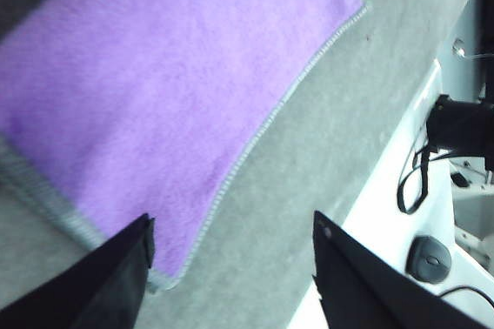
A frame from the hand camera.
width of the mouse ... 0.05 m
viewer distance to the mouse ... 0.51 m
